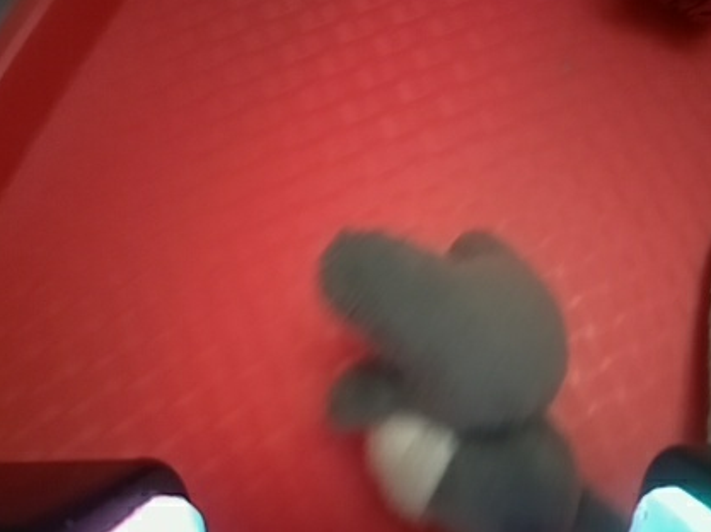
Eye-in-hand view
If I'm looking through this camera, how far away is the spot at pixel (280, 271)? Answer in inches. Round it. Return JSON.

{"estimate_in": 7}

how far away is the gray animal at (469, 372) from the camera in this shot
Answer in inches. Round it. Return JSON.

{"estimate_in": 5}

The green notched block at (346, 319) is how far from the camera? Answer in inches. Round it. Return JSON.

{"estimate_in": null}

